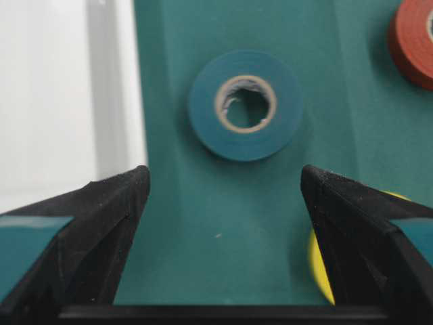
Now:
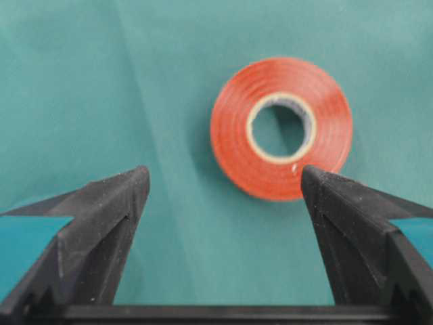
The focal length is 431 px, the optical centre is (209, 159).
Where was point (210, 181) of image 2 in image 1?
[380, 69]
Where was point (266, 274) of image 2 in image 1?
[419, 153]
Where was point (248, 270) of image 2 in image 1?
[404, 147]
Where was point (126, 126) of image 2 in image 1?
[315, 15]
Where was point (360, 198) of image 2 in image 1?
on the gripper
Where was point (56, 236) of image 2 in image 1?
on the gripper
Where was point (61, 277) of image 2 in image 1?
on the gripper
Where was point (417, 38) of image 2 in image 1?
out of view
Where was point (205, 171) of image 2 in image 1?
[377, 61]
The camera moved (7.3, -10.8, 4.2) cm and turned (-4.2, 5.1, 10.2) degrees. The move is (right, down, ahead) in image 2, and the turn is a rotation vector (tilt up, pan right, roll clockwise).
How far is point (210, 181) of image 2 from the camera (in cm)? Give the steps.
Same point in image 1: (380, 69)
Lens distortion: small
Corrected for the turn = (380, 69) rotated by (4.2, -5.1, -10.2) degrees = (319, 13)
Disparity in y = 13 - 181 = -168 px
Pixels from centre = 13 - 159 = -146 px
Depth = (focal length * move down - pixels from centre * move ahead) / disparity = (431 * (-10.8) - (-146) * 4.2) / (-168) = (-4654.8 - (-613.2)) / (-168) = -4041.6 / (-168) = 24.1 cm
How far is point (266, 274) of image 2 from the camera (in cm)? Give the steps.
Same point in image 1: (419, 153)
Lens distortion: small
Corrected for the turn = (419, 153) rotated by (4.2, -5.1, -10.2) degrees = (368, 90)
Disparity in y = 90 - 274 = -184 px
Pixels from centre = 90 - 159 = -69 px
Depth = (focal length * move down - pixels from centre * move ahead) / disparity = (431 * (-10.8) - (-69) * 4.2) / (-184) = (-4654.8 - (-289.8)) / (-184) = -4365 / (-184) = 23.7 cm
